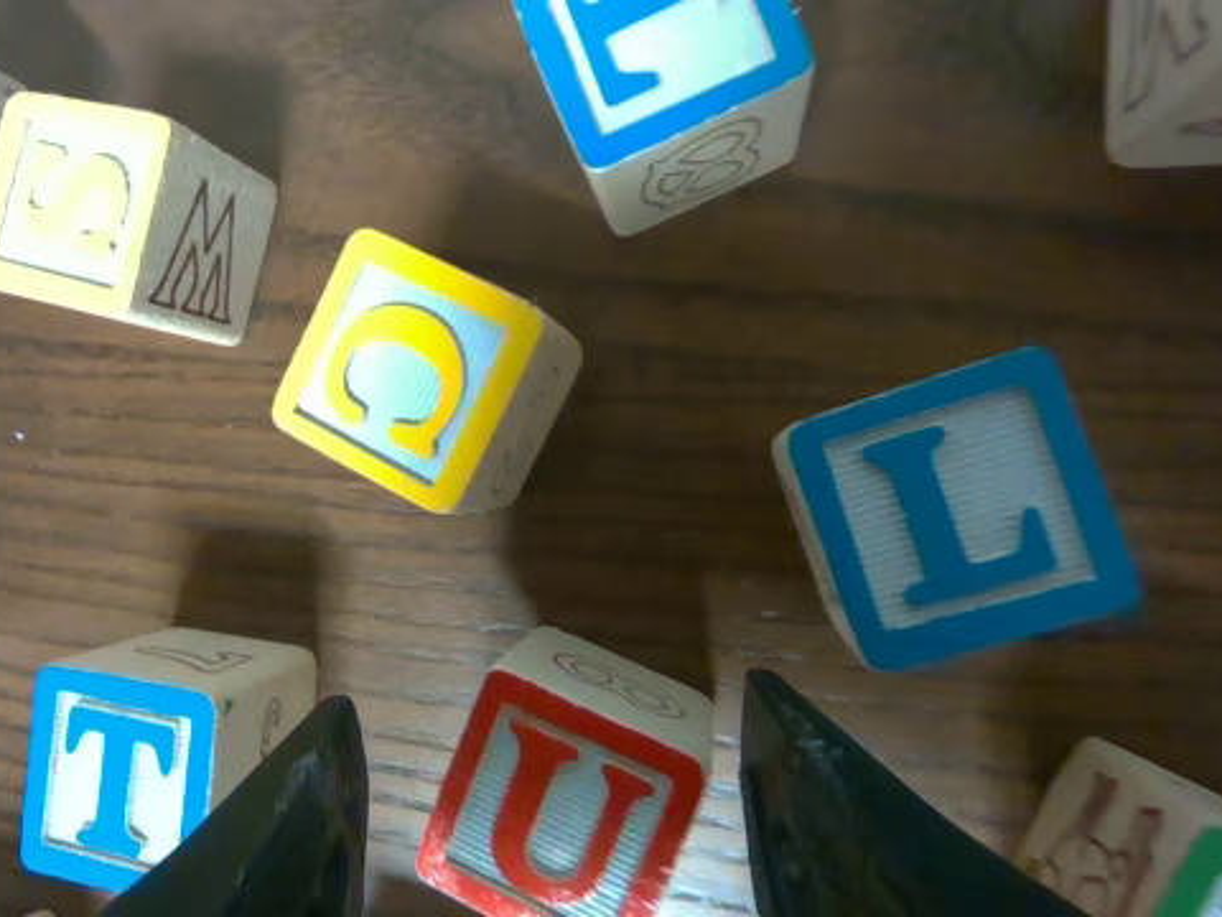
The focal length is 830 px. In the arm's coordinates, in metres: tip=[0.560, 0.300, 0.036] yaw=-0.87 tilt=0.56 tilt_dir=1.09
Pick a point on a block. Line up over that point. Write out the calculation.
Block: at (431, 368)
Going straight down, the gripper lands at: (541, 741)
Error right in the image ≈ -0.015 m
Error up in the image ≈ 0.046 m
Image right, in the arm's axes = (cos(yaw), sin(yaw)) = (cos(-0.87), sin(-0.87)) = (0.645, -0.764)
Image up, in the arm's axes = (-sin(yaw), cos(yaw)) = (0.764, 0.645)
Move = error right × image right + error up × image up = -0.015 × (0.645, -0.764) + 0.046 × (0.764, 0.645) = (0.025, 0.041) m
Target = tip + move = (0.560, 0.300) + (0.025, 0.041) = (0.585, 0.341) m
Distance to move = √(0.025² + 0.041²) = 0.048 m
Lined up before moving (within 0.02 m)? 0.048 ≥ 0.02, so no
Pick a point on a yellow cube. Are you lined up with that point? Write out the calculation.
Yellow cube: at (120, 212)
Going straight down, the gripper lands at: (541, 741)
Error right in the image ≈ -0.062 m
Error up in the image ≈ 0.071 m
Image right, in the arm's axes = (cos(yaw), sin(yaw)) = (cos(-0.87), sin(-0.87)) = (0.645, -0.764)
Image up, in the arm's axes = (-sin(yaw), cos(yaw)) = (0.764, 0.645)
Move = error right × image right + error up × image up = -0.062 × (0.645, -0.764) + 0.071 × (0.764, 0.645) = (0.014, 0.093) m
Target = tip + move = (0.560, 0.300) + (0.014, 0.093) = (0.574, 0.393) m
Distance to move = √(0.014² + 0.093²) = 0.094 m
Lined up (within 0.02 m)? 0.094 ≥ 0.02, so no
